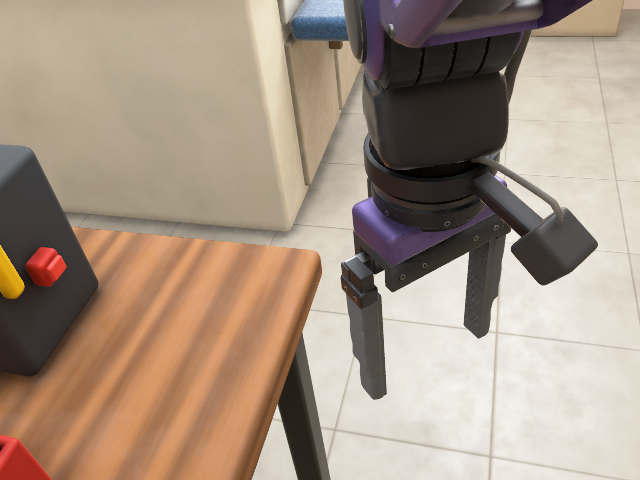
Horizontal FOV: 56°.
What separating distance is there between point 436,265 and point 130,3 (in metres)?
1.44

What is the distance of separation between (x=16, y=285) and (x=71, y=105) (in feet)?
4.59

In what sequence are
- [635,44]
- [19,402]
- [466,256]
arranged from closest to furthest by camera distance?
1. [19,402]
2. [466,256]
3. [635,44]

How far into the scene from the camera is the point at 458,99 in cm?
27.4

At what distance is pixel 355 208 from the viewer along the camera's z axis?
1.091 ft

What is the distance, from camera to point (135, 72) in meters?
1.67

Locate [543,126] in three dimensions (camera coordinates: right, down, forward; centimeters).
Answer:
(83.0, -42.2, 225.0)

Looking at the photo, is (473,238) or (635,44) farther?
(635,44)

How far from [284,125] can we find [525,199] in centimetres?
81.1

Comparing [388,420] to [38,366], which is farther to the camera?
[388,420]

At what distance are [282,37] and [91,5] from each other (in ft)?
1.66

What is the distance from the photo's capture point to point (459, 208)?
0.30 metres

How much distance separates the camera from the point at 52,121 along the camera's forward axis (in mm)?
1867

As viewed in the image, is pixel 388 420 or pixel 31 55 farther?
pixel 31 55

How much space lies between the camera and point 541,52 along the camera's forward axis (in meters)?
2.68

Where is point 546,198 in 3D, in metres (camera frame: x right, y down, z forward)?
(0.098, -0.018, 0.262)

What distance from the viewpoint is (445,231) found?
32.7 cm

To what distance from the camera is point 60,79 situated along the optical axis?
1748 millimetres

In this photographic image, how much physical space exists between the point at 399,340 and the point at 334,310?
20.7 cm

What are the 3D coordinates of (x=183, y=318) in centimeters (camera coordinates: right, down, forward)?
(-15.0, 8.6, 66.3)

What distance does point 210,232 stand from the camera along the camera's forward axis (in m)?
1.99

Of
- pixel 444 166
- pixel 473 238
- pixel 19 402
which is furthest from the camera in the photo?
pixel 19 402

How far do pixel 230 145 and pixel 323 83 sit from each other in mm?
506
